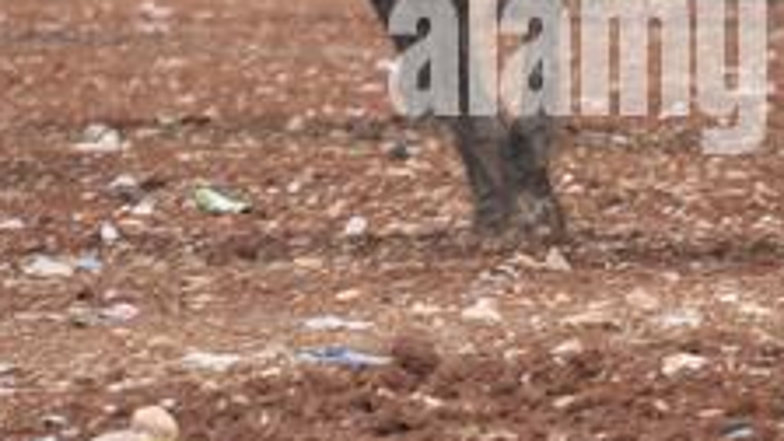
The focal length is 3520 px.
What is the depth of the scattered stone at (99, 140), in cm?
2399.2
